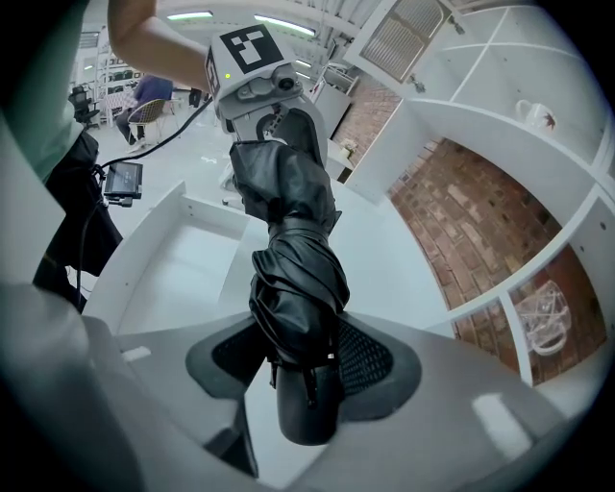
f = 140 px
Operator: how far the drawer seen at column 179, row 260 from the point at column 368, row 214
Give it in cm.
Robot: 71.7
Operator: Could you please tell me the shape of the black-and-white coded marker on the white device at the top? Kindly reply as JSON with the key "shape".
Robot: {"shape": "square"}
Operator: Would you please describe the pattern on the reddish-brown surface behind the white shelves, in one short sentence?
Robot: It has a brick pattern with rows of reddish-brown blocks.
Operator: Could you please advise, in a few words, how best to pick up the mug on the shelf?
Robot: Grip it gently and keep it upright.
